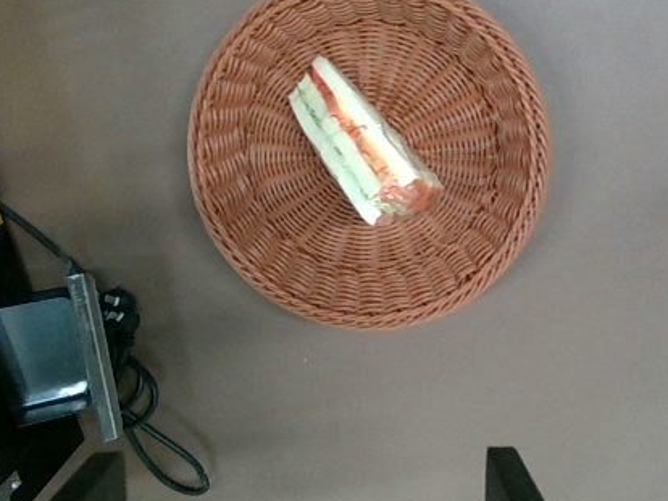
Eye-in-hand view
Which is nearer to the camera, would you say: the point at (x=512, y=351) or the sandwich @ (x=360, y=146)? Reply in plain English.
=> The sandwich @ (x=360, y=146), by the look of it.
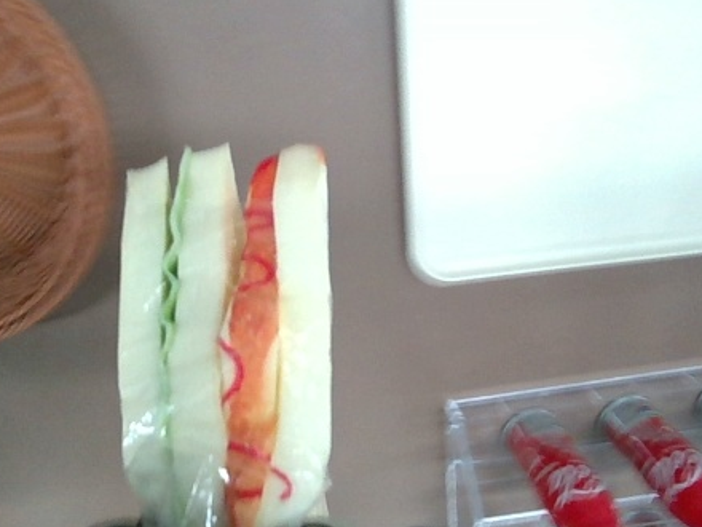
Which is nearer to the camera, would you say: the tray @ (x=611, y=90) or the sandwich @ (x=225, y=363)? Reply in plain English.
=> The sandwich, by the look of it.
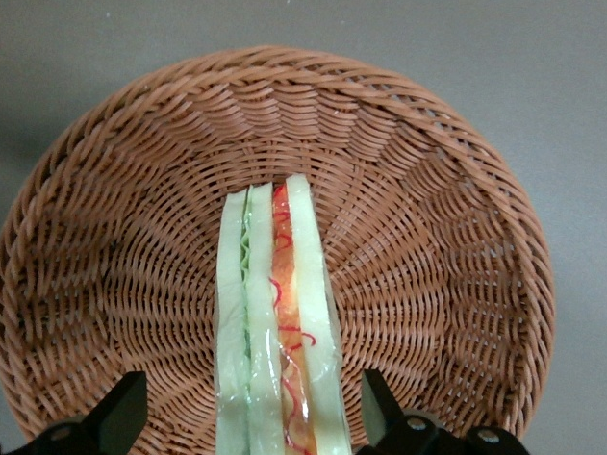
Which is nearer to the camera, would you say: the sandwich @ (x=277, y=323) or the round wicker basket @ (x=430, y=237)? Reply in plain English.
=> The sandwich, by the look of it.
